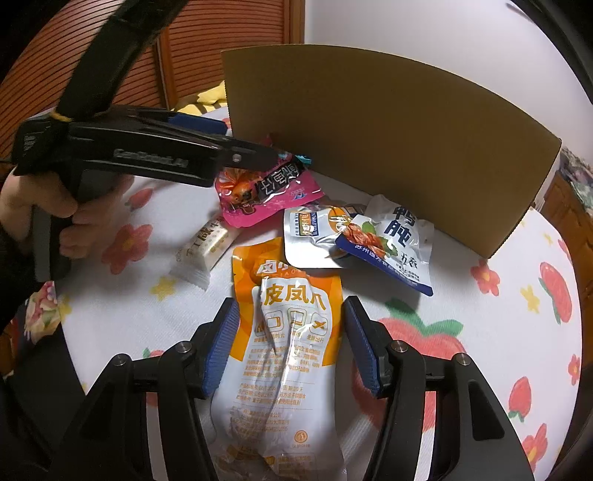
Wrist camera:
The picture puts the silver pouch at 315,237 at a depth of 135 mm.
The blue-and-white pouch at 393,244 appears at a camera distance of 130 mm.
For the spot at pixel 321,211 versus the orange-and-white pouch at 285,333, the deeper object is the spot at pixel 321,211.
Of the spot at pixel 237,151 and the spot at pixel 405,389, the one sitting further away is the spot at pixel 237,151.
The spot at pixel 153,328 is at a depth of 114 mm.
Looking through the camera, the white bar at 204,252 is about 134 mm away.
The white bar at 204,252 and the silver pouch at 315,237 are 68 mm apart.
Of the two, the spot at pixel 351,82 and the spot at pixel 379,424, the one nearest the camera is the spot at pixel 379,424.
